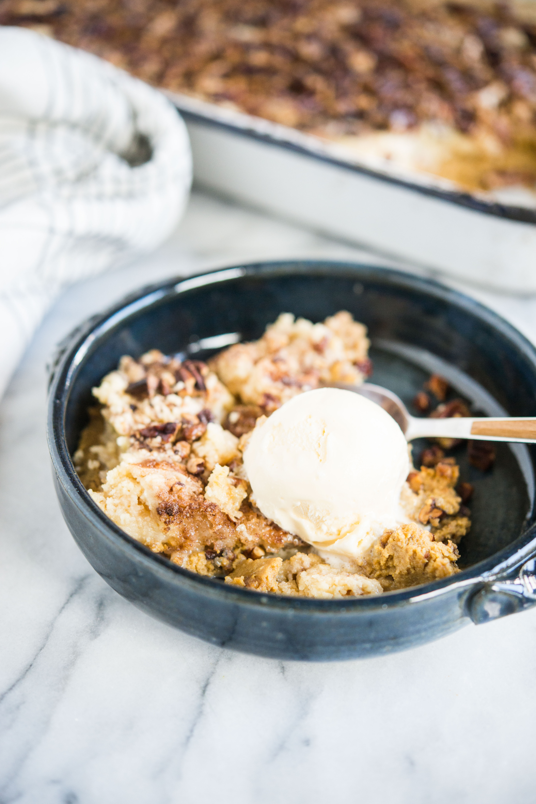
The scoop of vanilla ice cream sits 29.8 centimeters from the camera.
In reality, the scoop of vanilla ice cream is 5.2 centimeters wide.
